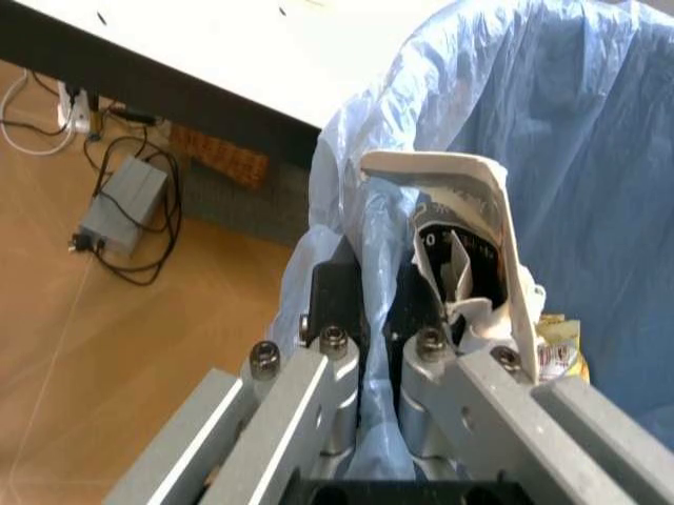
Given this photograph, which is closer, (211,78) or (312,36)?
(211,78)

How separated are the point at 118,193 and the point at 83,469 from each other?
21.91 inches

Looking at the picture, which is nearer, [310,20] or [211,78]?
[211,78]

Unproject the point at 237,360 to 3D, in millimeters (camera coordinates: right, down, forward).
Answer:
(-266, 221, 942)

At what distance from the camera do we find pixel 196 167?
1063mm

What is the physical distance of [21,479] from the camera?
65.7 cm

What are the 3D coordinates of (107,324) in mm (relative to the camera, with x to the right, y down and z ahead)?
(-567, 133, 851)

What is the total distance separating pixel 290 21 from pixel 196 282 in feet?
2.77

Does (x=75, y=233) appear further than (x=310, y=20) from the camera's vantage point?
Yes

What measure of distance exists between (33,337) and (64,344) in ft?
0.20

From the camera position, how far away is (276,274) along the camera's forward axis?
1137mm

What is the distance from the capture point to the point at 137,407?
0.79 metres

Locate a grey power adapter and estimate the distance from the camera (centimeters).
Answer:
(122, 199), 97.6 centimeters

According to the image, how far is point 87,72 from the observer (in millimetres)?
223

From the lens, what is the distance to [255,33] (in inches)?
9.62

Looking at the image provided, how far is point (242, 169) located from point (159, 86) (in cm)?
87.1

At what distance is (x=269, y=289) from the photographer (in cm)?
109.5

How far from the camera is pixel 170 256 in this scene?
1010mm
